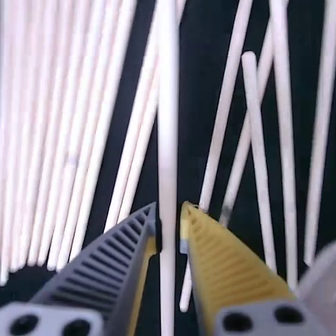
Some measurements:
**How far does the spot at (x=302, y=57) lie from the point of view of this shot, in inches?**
approx. 5 inches

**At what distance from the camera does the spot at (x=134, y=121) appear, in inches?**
approx. 6 inches

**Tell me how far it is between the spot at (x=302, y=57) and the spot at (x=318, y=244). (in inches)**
approx. 4 inches

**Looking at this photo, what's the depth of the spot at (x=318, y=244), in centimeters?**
approx. 18 centimeters

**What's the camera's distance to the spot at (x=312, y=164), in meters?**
approx. 0.16 meters

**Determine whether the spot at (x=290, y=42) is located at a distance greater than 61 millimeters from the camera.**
yes

